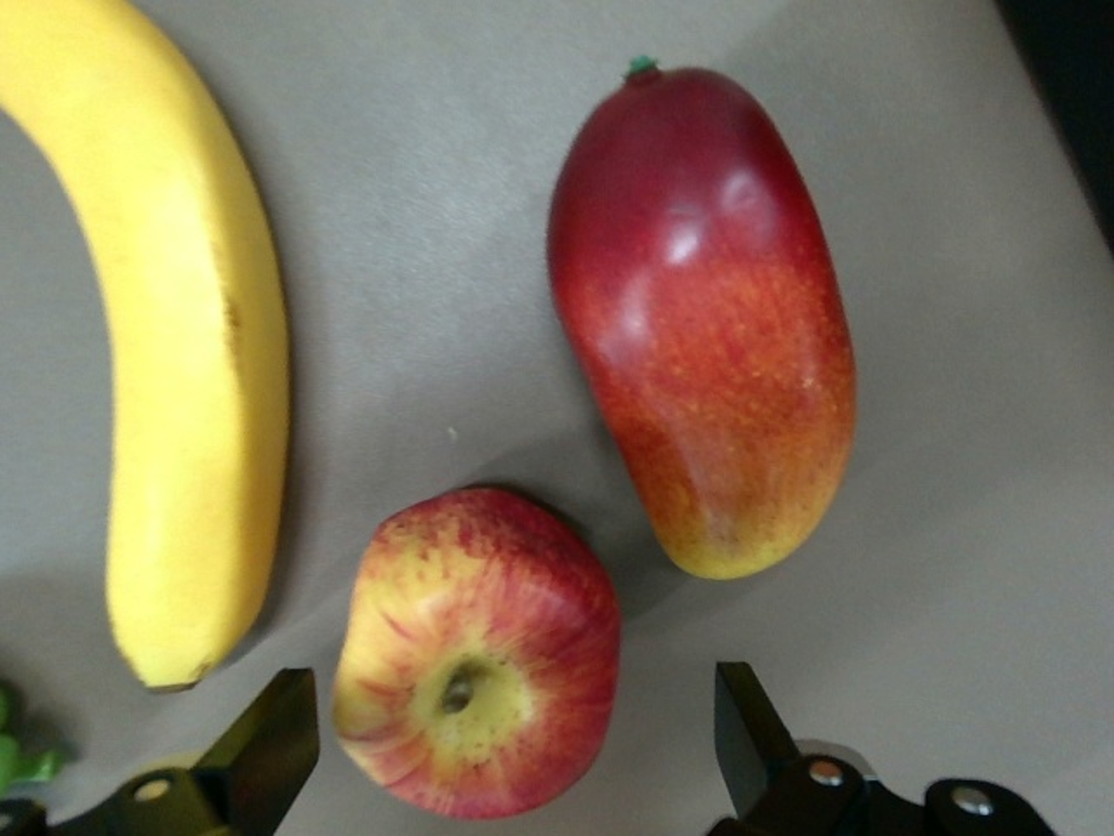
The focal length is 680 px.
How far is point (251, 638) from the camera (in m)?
0.198
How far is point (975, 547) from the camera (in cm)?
20.8
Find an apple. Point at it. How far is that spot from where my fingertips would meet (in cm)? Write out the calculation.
Where the fingertips would meet: at (520, 680), depth ~ 16.4 cm
Apple: at (477, 671), depth ~ 14.3 cm
Forward = object depth - fingertip depth = 14.3 - 16.4 = -2.1 cm
Right of the fingertips ~ -0.8 cm
Down from the fingertips ~ -1.0 cm
Straight-line distance = sqrt(forward**2 + right**2 + down**2) = sqrt((-2.1)**2 + (-0.8)**2 + (-1.0)**2) = 2.5 cm
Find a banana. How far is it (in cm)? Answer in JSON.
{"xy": [133, 134], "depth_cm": 14.5}
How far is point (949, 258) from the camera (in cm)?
19.4
